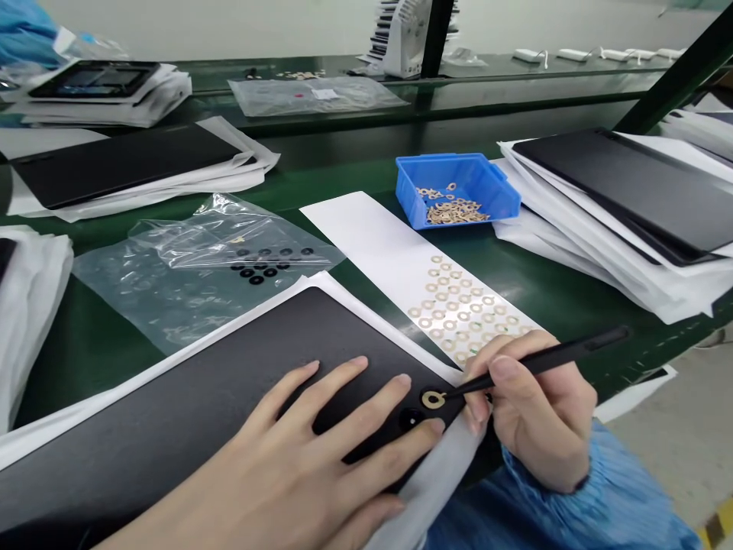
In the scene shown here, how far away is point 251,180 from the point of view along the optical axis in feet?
1.201

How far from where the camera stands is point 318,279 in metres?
0.218

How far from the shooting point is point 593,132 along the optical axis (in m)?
0.280

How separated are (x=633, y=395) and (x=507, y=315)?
73.8 centimetres

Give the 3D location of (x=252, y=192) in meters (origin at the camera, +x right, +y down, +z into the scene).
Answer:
(-0.183, -0.179, 0.400)

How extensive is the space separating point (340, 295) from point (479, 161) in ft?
0.966

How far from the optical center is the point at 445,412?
14.3 cm

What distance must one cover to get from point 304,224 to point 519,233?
0.267 m

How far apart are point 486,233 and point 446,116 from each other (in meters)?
0.600

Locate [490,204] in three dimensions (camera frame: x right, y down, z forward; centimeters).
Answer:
(16.4, -12.3, 29.9)

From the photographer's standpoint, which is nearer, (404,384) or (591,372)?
(404,384)

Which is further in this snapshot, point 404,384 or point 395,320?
point 395,320

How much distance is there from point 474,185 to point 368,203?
155 mm

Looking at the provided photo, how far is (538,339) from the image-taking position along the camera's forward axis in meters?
0.135

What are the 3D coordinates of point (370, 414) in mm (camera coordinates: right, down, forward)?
(2, 91, 117)

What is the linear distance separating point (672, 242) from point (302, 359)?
1.061ft

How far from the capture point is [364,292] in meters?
0.250

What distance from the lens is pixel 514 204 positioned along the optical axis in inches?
10.16

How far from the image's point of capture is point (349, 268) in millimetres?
267

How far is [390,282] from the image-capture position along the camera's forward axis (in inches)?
10.05
